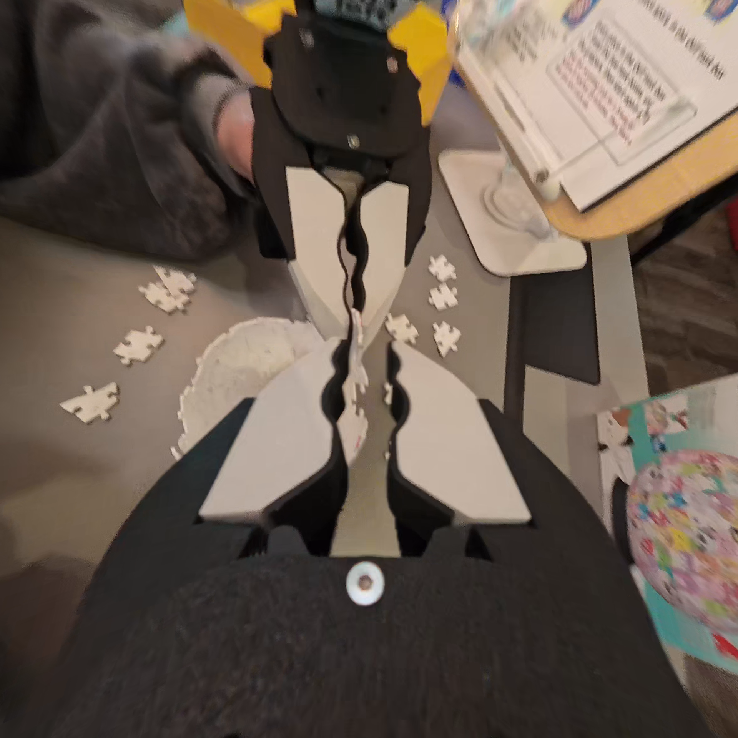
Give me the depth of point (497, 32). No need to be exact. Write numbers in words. Twelve inches.
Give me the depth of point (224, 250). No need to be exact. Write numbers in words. Fourteen inches.
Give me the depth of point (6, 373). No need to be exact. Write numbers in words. Ten inches.
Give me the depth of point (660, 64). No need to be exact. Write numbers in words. Nine inches.
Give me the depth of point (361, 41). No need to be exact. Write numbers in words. Six inches.
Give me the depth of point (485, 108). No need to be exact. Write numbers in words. Twelve inches.
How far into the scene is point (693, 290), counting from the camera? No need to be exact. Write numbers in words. Fifty-eight inches.
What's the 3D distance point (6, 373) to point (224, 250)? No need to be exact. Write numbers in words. Eight inches.
